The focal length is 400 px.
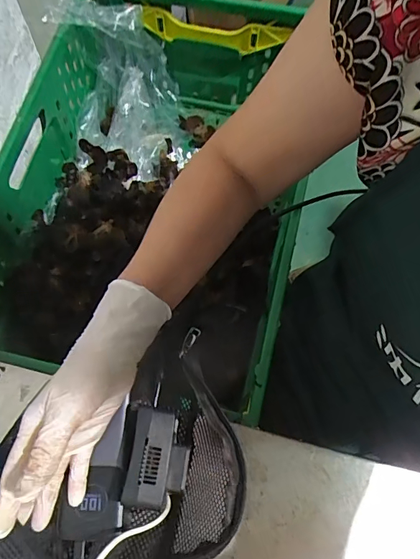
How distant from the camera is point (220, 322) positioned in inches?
21.48

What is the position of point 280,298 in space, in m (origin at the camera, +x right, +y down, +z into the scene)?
(0.076, 0.022, 0.448)

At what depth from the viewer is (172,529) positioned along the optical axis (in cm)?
33.4

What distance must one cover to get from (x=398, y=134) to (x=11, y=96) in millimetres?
506

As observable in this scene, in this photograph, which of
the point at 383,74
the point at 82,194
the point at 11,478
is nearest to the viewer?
the point at 383,74

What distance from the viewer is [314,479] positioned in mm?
356

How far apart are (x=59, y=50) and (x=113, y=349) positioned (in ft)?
1.720

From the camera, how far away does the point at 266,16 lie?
60.0 cm

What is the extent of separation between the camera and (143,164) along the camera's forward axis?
2.318 ft

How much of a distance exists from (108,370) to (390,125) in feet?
0.722

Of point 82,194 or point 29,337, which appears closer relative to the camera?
point 29,337

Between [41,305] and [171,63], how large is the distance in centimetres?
46.6

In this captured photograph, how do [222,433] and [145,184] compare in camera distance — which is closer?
[222,433]

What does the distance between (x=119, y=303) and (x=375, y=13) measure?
21.6 centimetres

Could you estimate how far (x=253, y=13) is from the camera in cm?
60.1

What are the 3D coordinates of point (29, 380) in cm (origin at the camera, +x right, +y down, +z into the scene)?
(-18.3, 10.3, 38.6)

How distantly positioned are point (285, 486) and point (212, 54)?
645mm

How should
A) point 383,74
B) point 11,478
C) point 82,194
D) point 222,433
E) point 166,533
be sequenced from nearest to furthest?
1. point 383,74
2. point 11,478
3. point 222,433
4. point 166,533
5. point 82,194

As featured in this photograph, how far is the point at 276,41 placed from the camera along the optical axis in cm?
65.1

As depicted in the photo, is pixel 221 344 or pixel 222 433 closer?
pixel 222 433

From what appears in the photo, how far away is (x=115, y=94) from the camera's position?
75.5 centimetres

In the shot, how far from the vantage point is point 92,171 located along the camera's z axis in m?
0.700

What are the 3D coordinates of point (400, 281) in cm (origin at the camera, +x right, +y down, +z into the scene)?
(14.1, 0.3, 31.2)
